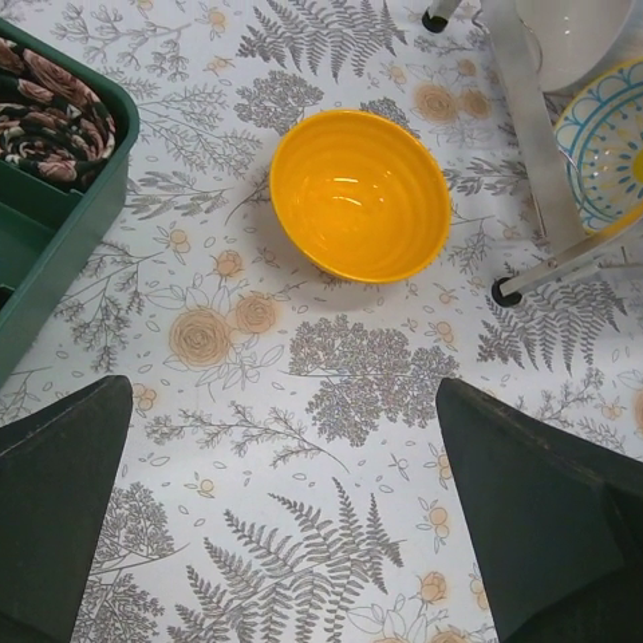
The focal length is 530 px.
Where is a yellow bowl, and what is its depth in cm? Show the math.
Position in the image: (359, 194)
Edges: (299, 123), (421, 269)
Size in the image = √((421 − 299)² + (269 − 123)²) = 190 px
Real size ≈ 12.6 cm
Depth = focal length × real size / size in the image = 530 × 12.6 / 190 = 35.1 cm
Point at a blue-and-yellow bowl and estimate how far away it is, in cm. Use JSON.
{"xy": [640, 149], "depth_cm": 38.8}
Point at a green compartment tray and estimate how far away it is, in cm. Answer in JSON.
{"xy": [6, 216], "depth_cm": 32.8}
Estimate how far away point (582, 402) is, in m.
0.403
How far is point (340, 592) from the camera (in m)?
0.322
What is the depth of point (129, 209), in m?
0.353
